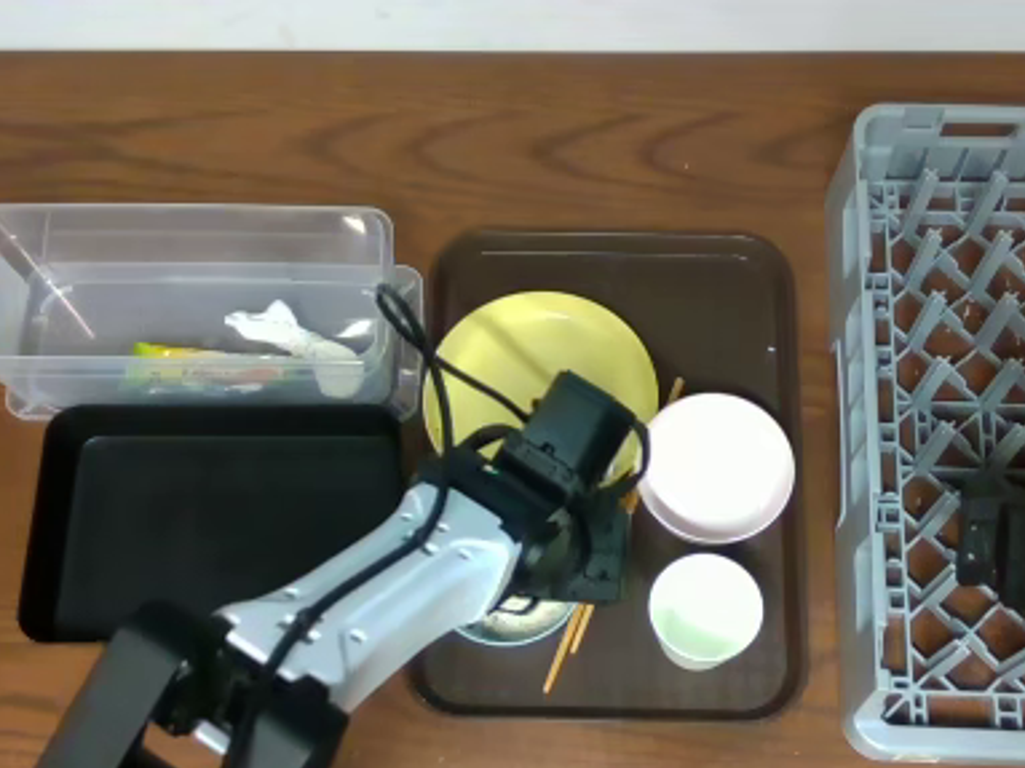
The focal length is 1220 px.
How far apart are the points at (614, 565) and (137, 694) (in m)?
0.394
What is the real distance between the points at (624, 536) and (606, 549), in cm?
1.5
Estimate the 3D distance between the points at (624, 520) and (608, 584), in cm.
4.3
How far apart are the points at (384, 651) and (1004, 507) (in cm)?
37.6
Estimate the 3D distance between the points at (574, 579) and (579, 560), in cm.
2.1
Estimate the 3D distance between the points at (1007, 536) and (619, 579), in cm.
24.1
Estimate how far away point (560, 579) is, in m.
0.774
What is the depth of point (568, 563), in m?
0.760
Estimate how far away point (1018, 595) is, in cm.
71.3
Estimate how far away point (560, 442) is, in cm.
69.4
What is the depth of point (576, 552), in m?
0.765
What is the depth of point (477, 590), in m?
0.600
